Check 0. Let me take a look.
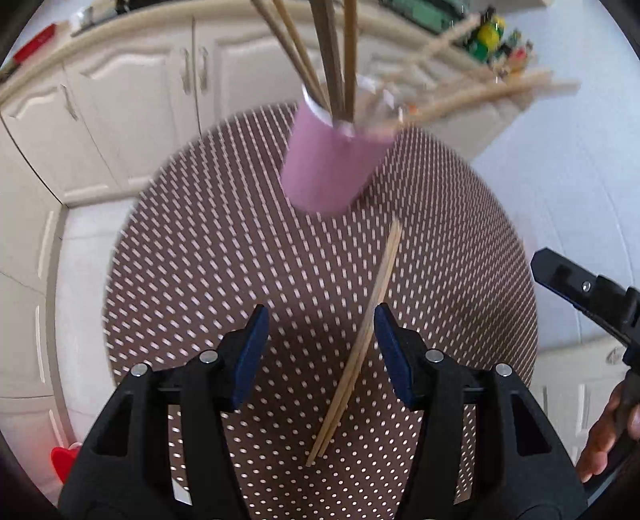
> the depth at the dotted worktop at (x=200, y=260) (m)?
0.188 meters.
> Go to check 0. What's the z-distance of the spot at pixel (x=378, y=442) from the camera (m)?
0.165 meters.
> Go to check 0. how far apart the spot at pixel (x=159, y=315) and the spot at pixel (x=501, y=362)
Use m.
0.378 meters.
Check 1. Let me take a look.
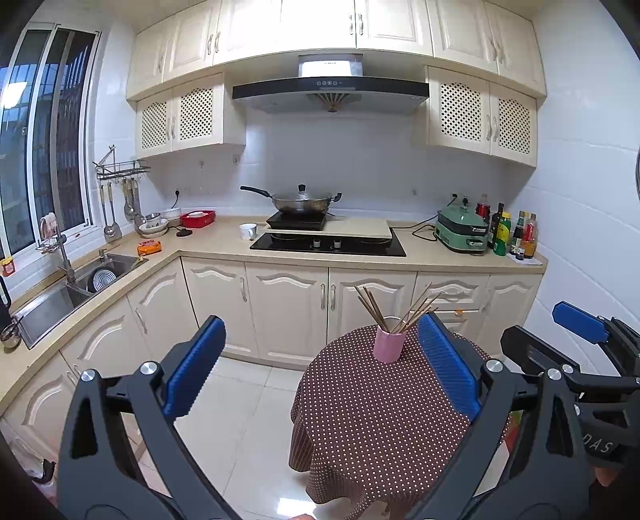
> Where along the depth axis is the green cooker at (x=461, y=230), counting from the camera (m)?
1.072 meters.
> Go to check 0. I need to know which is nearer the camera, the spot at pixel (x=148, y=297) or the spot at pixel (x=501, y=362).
The spot at pixel (x=148, y=297).
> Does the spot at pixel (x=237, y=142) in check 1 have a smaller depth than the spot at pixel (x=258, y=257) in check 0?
No.
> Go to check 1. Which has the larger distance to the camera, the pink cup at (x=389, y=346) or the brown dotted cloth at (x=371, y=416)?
The pink cup.
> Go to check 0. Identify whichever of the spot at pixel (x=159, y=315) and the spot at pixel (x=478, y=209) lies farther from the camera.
The spot at pixel (x=478, y=209).
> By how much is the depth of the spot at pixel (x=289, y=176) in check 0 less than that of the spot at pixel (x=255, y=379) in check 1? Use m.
1.054 meters.
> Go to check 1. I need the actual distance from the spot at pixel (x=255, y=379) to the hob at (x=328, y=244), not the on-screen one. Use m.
0.898 meters.
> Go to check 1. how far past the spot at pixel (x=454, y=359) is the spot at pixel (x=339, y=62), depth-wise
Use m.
0.838 meters.
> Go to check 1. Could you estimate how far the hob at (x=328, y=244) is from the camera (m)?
1.163 meters.
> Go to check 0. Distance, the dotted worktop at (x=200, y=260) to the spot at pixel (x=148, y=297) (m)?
0.057 meters.
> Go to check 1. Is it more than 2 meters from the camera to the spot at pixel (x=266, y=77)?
No.
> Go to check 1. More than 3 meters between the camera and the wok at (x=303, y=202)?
No.
